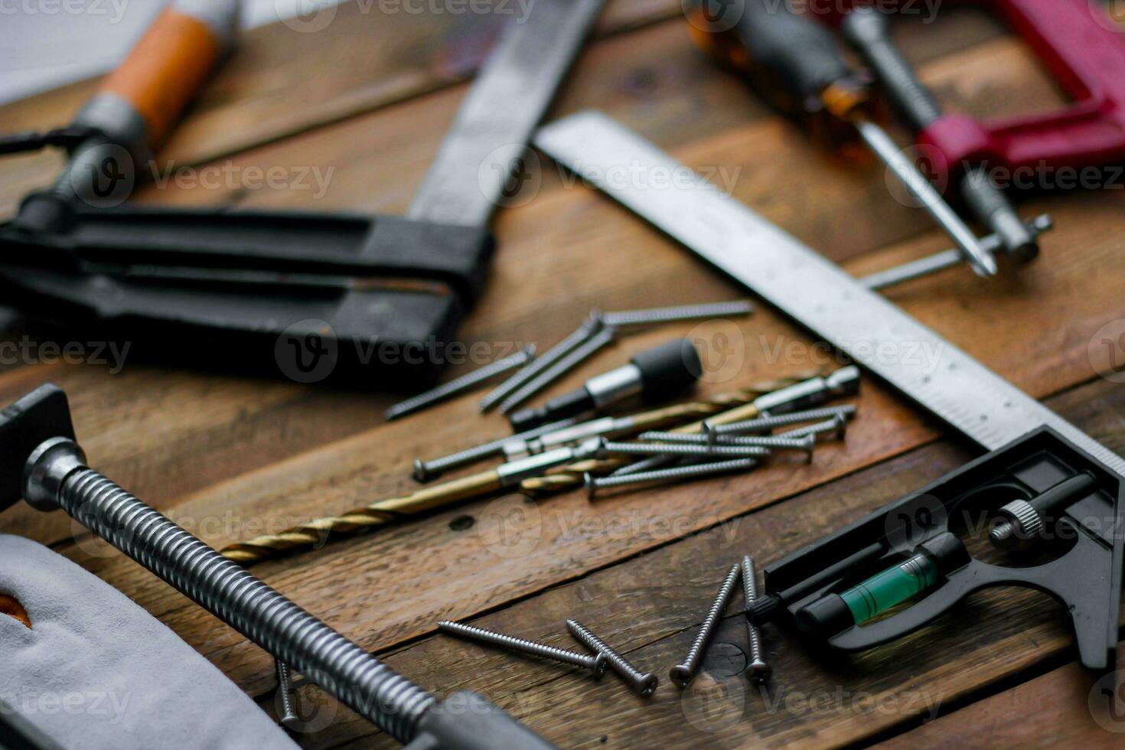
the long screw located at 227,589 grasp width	1.3 centimetres
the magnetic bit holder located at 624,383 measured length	6.4 centimetres
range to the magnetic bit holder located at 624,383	47.9 centimetres
